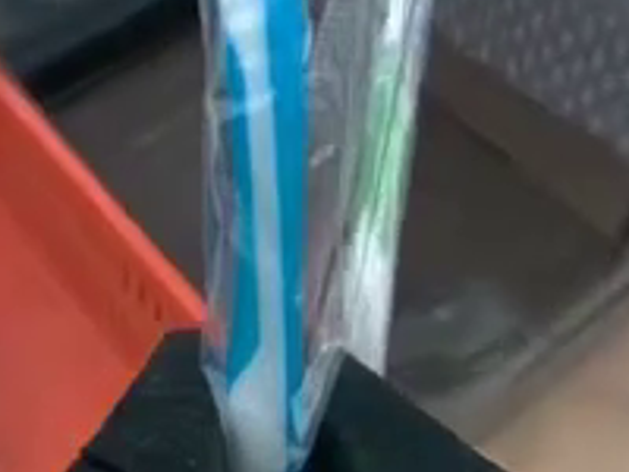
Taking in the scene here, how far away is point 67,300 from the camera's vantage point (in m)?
0.30

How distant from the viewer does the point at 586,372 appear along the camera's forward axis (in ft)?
0.98

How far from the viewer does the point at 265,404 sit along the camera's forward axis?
0.09 meters

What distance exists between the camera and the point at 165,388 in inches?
3.55

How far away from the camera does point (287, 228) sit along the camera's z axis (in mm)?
89

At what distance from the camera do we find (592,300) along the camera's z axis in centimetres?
22.1

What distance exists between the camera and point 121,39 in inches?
13.83

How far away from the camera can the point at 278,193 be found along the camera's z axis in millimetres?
88

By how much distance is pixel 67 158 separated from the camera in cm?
26.3
